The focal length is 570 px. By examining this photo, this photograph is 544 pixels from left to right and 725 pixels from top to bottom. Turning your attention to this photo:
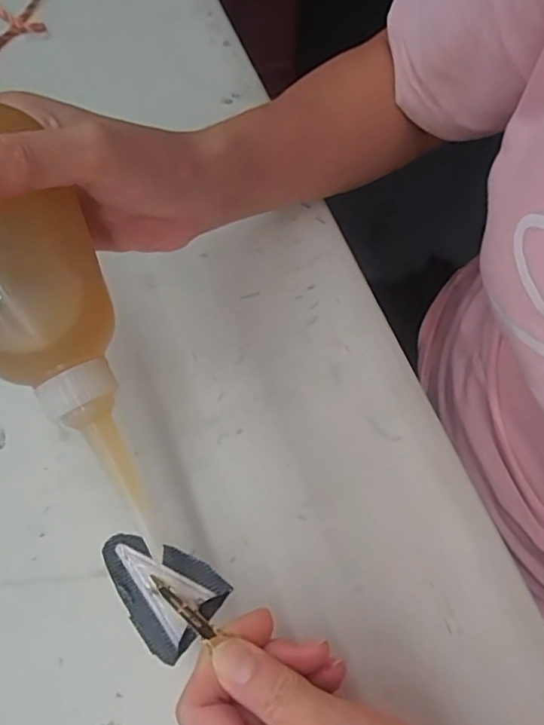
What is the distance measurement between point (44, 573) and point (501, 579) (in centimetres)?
22.9

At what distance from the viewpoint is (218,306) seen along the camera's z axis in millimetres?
350

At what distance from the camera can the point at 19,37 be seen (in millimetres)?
441

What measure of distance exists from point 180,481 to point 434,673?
15.4 cm

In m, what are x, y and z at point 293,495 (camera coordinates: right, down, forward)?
(0.011, 0.071, 0.303)

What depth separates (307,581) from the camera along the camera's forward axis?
286mm

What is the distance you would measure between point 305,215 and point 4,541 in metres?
0.262

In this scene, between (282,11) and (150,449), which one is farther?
(282,11)

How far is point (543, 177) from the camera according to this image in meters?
0.258

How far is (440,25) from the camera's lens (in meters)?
0.317

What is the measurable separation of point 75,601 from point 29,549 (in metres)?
0.036

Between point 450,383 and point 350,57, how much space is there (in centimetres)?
24.3

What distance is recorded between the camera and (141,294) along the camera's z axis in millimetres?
351

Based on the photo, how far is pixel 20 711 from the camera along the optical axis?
266 mm

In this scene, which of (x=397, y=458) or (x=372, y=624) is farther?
(x=397, y=458)

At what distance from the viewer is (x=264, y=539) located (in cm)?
29.4

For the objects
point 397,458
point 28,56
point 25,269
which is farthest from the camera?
point 28,56

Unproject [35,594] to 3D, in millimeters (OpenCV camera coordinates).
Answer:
(-119, 116, 283)

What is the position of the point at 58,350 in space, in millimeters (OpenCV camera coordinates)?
(-77, -4, 205)

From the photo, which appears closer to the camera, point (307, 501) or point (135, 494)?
point (135, 494)

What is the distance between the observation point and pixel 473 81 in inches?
12.45

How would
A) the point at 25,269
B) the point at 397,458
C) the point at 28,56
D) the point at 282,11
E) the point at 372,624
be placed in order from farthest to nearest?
the point at 282,11 → the point at 28,56 → the point at 397,458 → the point at 372,624 → the point at 25,269

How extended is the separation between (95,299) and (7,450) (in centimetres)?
14.3
